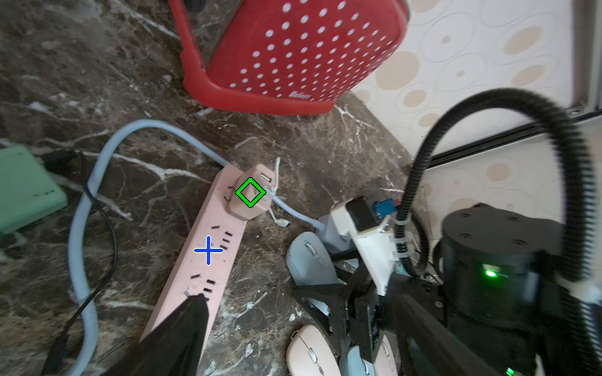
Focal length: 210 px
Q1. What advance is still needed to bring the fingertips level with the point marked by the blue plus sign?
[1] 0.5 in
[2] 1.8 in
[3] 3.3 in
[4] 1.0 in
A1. 3

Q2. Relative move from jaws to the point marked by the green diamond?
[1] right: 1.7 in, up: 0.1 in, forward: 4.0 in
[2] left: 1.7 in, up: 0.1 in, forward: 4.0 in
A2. 2

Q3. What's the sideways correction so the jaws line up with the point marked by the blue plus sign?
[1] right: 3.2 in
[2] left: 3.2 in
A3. 2

